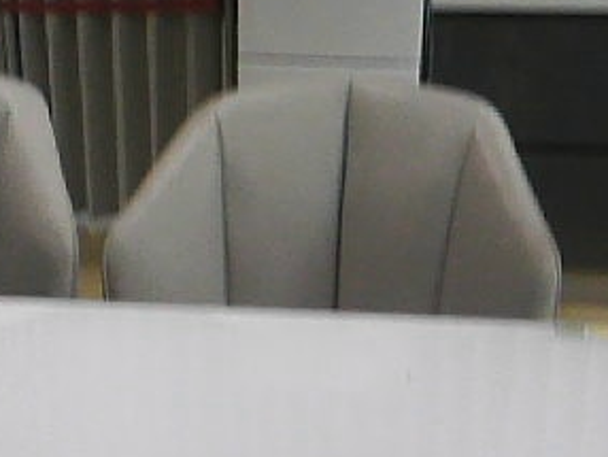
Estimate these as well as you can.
Question: ok so the surface at (400,443) and the surface at (428,351), which one is further away from the camera in this shot
Answer: the surface at (428,351)

Question: Looking at this photo, what's the depth of the surface at (581,332)?
Answer: approximately 84.9 centimeters

Question: What depth would a depth sensor at the camera report for the surface at (466,375)?
Answer: approximately 76.4 centimeters

Question: Give the depth of the surface at (179,364) relative to the camera.
Answer: approximately 77.5 centimeters

Question: how far away is the surface at (428,351) from the surface at (22,207)
Answer: approximately 51.8 centimeters

Question: How far is the surface at (22,207) from where the picture was taken?
Answer: approximately 111.6 centimeters

